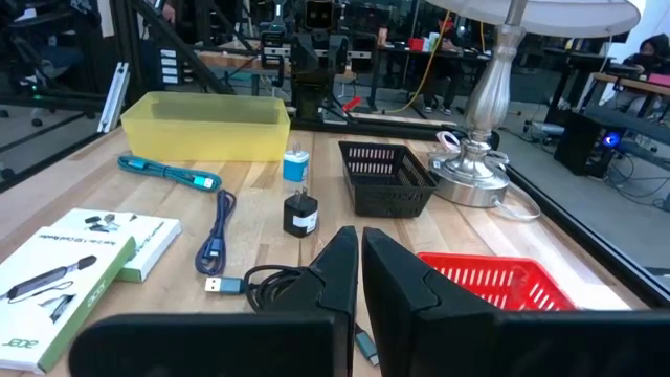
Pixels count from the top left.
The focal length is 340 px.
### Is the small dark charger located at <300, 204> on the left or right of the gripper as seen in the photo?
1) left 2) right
1

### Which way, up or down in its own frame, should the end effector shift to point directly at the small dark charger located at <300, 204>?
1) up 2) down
2

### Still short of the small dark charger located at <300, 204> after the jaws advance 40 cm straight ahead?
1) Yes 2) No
2

